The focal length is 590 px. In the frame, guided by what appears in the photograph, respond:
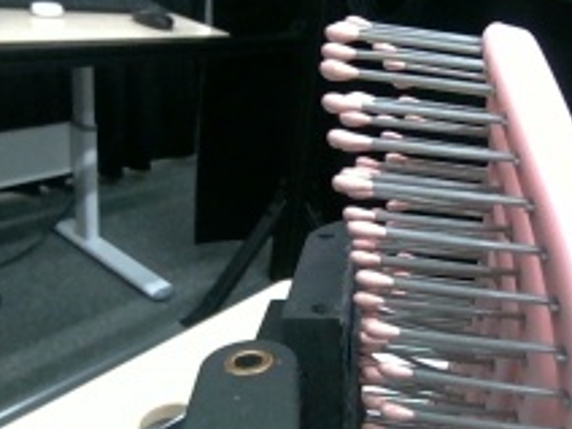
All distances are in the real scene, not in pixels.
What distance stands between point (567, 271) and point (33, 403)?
4.847 feet

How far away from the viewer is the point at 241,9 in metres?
1.51

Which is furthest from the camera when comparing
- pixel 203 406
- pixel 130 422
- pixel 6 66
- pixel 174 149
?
pixel 174 149

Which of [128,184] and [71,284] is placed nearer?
[71,284]

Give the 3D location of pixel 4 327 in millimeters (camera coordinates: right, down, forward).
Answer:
(-678, 280, 1567)

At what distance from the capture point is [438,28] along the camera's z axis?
4.472ft

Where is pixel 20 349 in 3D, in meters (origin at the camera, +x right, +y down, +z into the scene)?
(-0.616, 0.321, 1.504)

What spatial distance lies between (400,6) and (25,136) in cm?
105.1

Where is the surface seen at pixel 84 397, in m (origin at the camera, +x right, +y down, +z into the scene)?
(-0.162, 0.152, 0.513)

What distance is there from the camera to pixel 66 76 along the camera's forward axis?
1795 millimetres

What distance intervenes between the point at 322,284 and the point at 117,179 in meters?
2.35

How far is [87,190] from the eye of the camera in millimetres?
1821

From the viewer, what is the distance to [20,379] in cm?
142.6

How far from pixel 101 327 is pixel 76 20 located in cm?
74.9

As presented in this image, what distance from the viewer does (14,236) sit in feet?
6.32

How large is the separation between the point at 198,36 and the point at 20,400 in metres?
0.87

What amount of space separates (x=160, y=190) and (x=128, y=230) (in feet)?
1.04

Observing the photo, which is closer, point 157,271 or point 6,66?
point 6,66

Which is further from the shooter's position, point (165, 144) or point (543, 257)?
point (165, 144)

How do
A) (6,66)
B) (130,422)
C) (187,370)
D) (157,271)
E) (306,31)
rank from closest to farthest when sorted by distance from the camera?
(130,422) < (187,370) < (6,66) < (306,31) < (157,271)

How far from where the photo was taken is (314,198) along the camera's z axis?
64.67 inches

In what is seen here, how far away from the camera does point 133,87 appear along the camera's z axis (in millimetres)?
2262

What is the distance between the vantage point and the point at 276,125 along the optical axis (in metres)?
1.65
